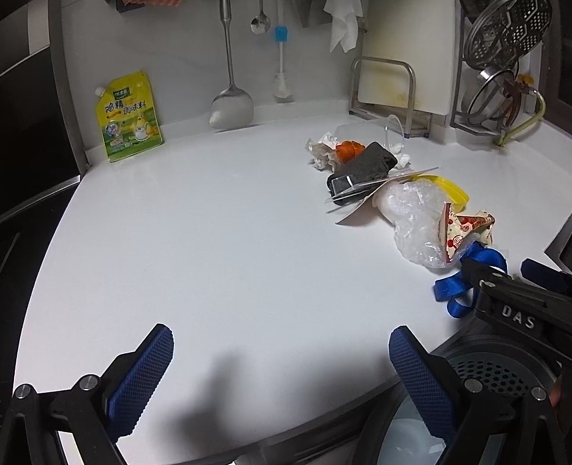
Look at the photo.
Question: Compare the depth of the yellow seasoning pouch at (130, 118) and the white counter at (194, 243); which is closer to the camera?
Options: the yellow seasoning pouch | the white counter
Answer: the white counter

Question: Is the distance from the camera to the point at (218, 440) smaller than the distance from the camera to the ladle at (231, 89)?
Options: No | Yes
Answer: Yes

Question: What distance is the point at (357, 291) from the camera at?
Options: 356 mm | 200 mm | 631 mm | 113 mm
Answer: 200 mm

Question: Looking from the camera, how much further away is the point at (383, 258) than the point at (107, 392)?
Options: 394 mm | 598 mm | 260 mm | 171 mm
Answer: 171 mm

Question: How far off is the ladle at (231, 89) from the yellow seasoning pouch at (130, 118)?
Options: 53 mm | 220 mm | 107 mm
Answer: 220 mm

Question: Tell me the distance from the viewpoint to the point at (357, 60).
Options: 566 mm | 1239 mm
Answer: 566 mm

